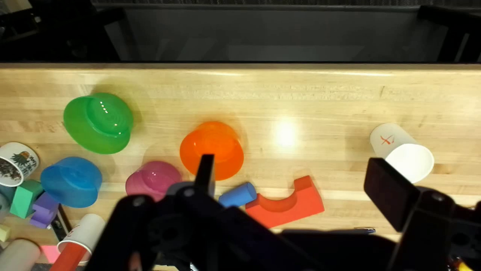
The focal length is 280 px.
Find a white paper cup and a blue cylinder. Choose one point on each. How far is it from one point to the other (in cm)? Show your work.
White paper cup: pixel (389, 139), depth ≈ 45.3 cm
Blue cylinder: pixel (237, 194), depth ≈ 56.9 cm
Difference across the image ≈ 27.6 cm
Depth difference = 56.9 − 45.3 = 11.6 cm
Straight-line distance = √(difference across the image² + depth difference²) = √(27.6² + 11.6²) = 29.9 cm
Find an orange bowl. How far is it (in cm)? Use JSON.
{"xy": [214, 139], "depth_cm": 53.4}
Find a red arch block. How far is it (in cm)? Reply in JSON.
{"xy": [306, 204], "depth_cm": 56.2}
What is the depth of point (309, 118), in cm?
50.4
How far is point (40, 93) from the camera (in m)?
0.509
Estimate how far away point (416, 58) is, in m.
1.378
